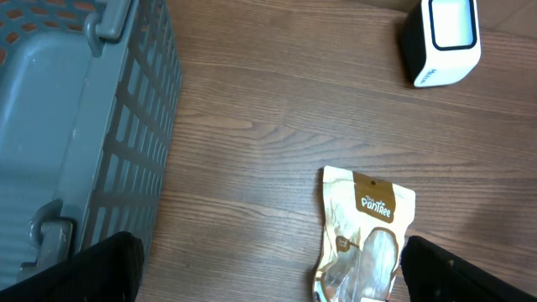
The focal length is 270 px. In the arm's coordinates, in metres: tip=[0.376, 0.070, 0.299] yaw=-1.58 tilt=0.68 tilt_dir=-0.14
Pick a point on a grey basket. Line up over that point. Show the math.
Grey basket: pixel (97, 95)
Spot straight below the gripper: (247, 220)
Offset right in the image ≈ -0.094 m
Offset up in the image ≈ 0.076 m
Image right, in the arm's axes = (cos(yaw), sin(yaw)) = (cos(-1.58), sin(-1.58)) = (-0.009, -1.000)
Image up, in the arm's axes = (-sin(yaw), cos(yaw)) = (1.000, -0.009)
Move = offset right × image right + offset up × image up = -0.094 × (-0.009, -1.000) + 0.076 × (1.000, -0.009) = (0.077, 0.093) m
Goal = tip + move = (0.376, 0.070) + (0.077, 0.093) = (0.453, 0.163) m
Distance to move = √(0.077² + 0.093²) = 0.121 m
Lined up before the move (within 0.02 m)? 0.121 ≥ 0.02, so no
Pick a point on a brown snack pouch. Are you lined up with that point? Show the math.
Brown snack pouch: pixel (370, 205)
Spot straight below the gripper: (247, 220)
Offset right in the image ≈ 0.166 m
Offset up in the image ≈ 0.023 m
Image right, in the arm's axes = (cos(yaw), sin(yaw)) = (cos(-1.58), sin(-1.58)) = (-0.009, -1.000)
Image up, in the arm's axes = (-sin(yaw), cos(yaw)) = (1.000, -0.009)
Move = offset right × image right + offset up × image up = 0.166 × (-0.009, -1.000) + 0.023 × (1.000, -0.009) = (0.022, -0.166) m
Goal = tip + move = (0.376, 0.070) + (0.022, -0.166) = (0.398, -0.096) m
Distance to move = √(0.022² + (-0.166)²) = 0.167 m
Lined up (within 0.02 m)? 0.167 ≥ 0.02, so no
